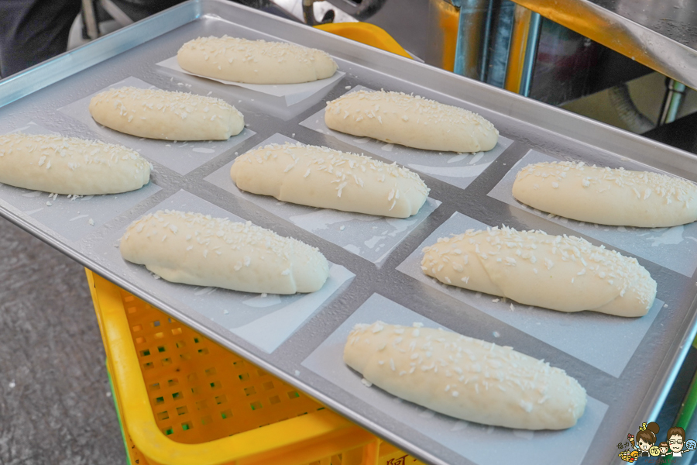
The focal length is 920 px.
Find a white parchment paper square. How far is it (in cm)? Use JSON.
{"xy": [545, 324], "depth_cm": 60.7}
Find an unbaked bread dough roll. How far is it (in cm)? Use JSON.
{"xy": [465, 377], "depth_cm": 55.3}
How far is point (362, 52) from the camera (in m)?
0.838
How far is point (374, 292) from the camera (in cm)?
62.4
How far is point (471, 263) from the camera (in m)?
0.619
